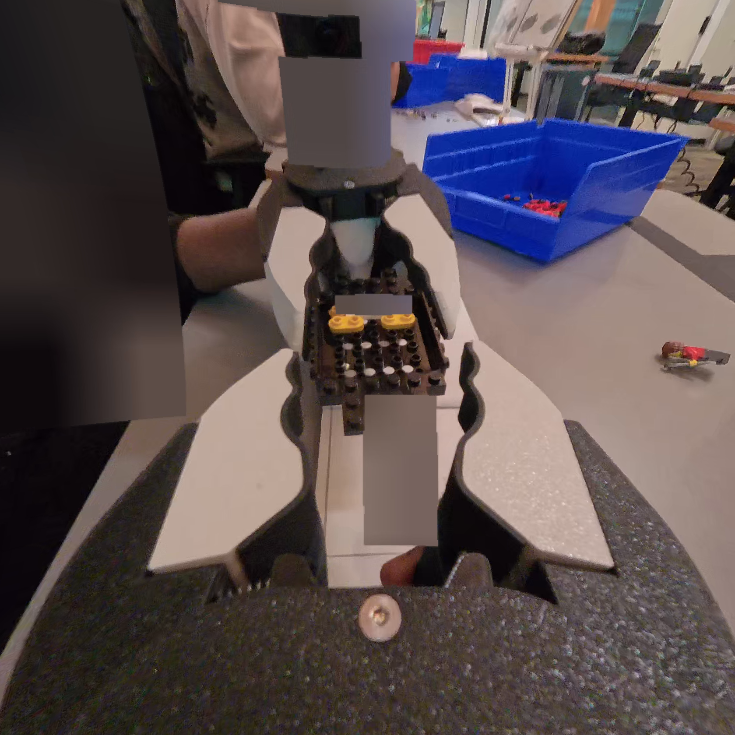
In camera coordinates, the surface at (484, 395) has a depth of 9.6 cm.
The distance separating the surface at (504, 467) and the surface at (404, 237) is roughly 14.1 cm.
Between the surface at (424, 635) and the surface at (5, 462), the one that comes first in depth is the surface at (424, 635).
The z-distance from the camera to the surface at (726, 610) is 16.1 cm.
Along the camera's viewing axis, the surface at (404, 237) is 18.4 cm out.
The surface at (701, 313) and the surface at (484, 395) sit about 40.6 cm from each other.
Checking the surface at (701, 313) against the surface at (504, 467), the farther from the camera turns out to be the surface at (701, 313).
